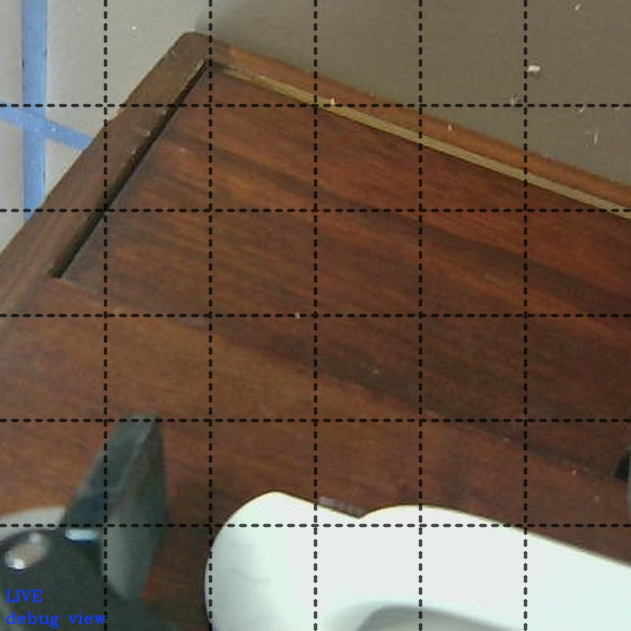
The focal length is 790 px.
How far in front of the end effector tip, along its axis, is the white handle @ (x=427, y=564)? 0.5 cm
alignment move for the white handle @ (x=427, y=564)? 0.7 cm right, 3.7 cm down
